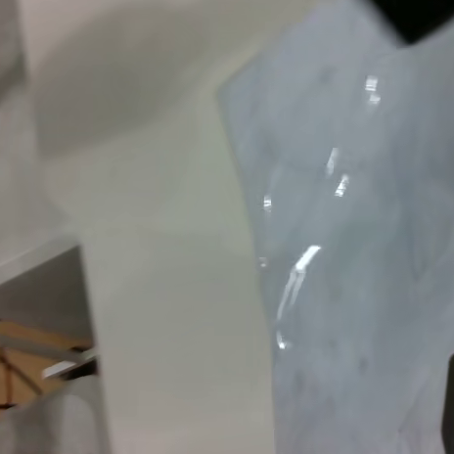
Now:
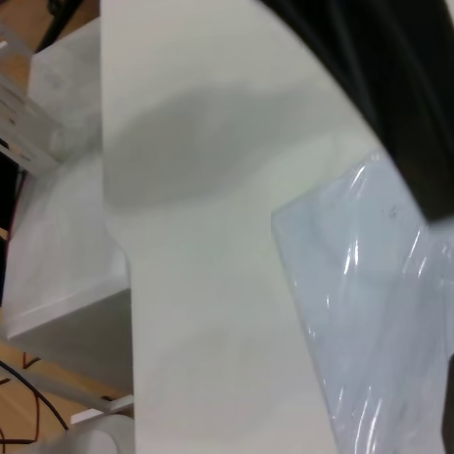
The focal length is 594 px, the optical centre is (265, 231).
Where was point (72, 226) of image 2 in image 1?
[13, 180]
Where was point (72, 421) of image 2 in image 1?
[45, 375]
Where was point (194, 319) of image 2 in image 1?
[158, 291]
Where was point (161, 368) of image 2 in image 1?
[129, 347]
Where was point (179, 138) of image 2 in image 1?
[117, 84]
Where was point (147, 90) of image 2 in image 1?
[73, 29]
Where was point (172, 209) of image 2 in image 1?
[119, 168]
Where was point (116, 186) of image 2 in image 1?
[52, 144]
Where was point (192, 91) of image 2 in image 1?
[125, 27]
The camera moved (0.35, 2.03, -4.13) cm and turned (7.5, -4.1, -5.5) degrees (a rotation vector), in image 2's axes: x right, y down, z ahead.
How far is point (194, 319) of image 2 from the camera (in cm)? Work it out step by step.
Same point in image 1: (158, 291)
Lens distortion: small
Corrected for the turn = (158, 291) rotated by (-7.5, 4.1, 5.5) degrees = (191, 361)
Shift in y = 361 - 319 = 42 px
Pixels from centre = 361 - 231 = 130 px
Depth = (focal length * move down - pixels from centre * move ahead) / shift = (594 * 2.03 - 130 * (-4.13)) / 42 = (1205.82 - (-536.9)) / 42 = 1742.72 / 42 = 41.5 cm
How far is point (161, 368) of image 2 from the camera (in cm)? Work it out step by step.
Same point in image 1: (129, 347)
Lens distortion: small
Corrected for the turn = (129, 347) rotated by (-7.5, 4.1, 5.5) degrees = (155, 416)
Shift in y = 416 - 368 = 48 px
Pixels from centre = 416 - 231 = 185 px
Depth = (focal length * move down - pixels from centre * move ahead) / shift = (594 * 2.03 - 185 * (-4.13)) / 48 = (1205.82 - (-764.05)) / 48 = 1969.87 / 48 = 41.0 cm
